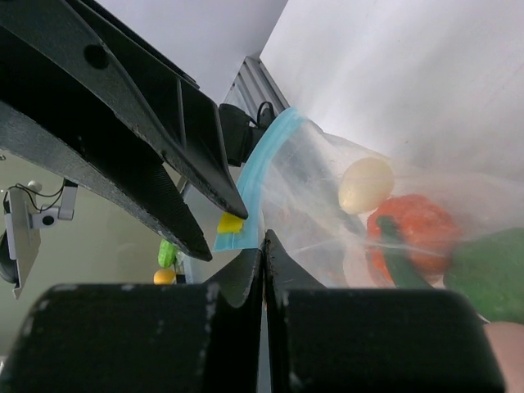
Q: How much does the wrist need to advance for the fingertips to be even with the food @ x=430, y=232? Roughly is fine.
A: 9cm
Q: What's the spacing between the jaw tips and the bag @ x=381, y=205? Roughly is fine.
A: 24cm
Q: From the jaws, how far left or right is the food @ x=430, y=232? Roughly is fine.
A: 16cm right
